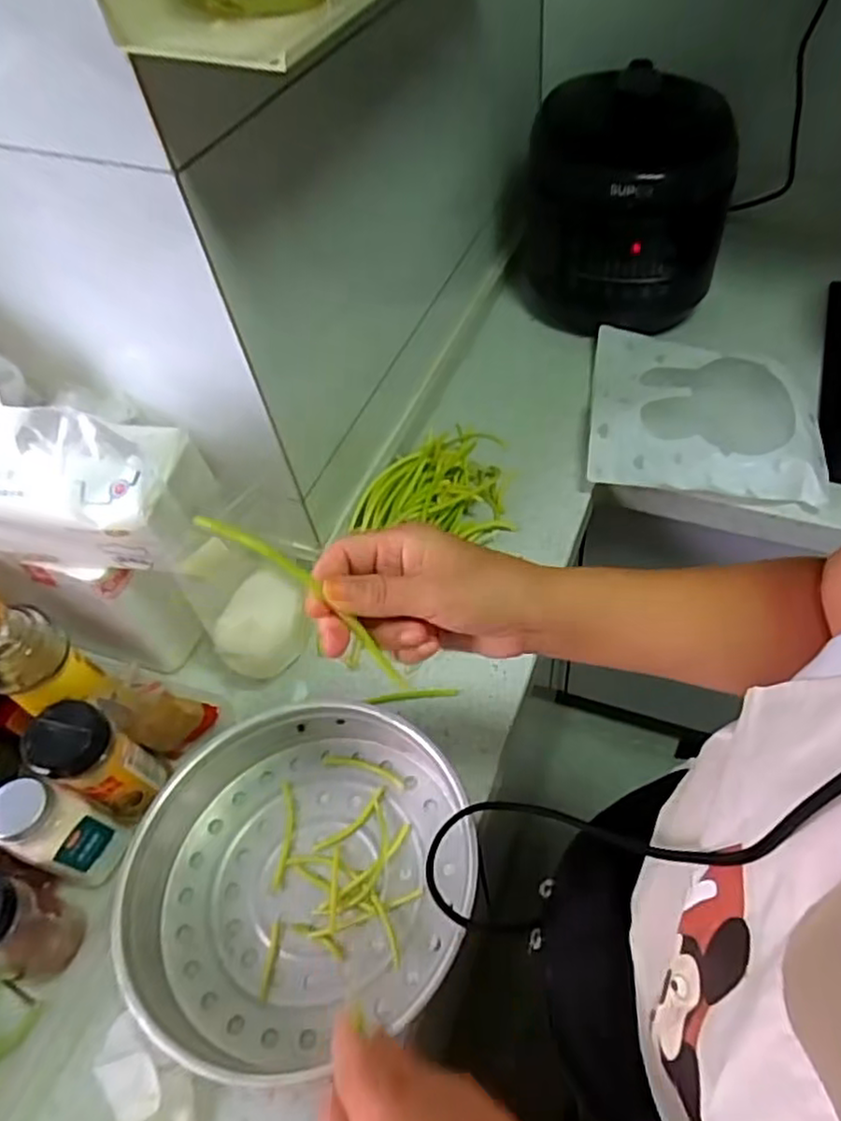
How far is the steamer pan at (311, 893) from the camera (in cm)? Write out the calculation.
Endpoints: (294, 705), (294, 1084)
Actual span ≈ 29.8 cm
Apparent span = 1084 - 705 = 379 px
Focal length ≈ 690 px
Depth = focal length * actual span / apparent span = 690 * 29.8 / 379 = 54.3 cm
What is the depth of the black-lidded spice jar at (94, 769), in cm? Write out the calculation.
Endpoints: (31, 720), (160, 792)
Actual span ≈ 11.7 cm
Apparent span = sqrt((160 - 31)^2 + (792 - 720)^2) = 148 px
Depth = focal length * actual span / apparent span = 690 * 11.7 / 148 = 54.5 cm
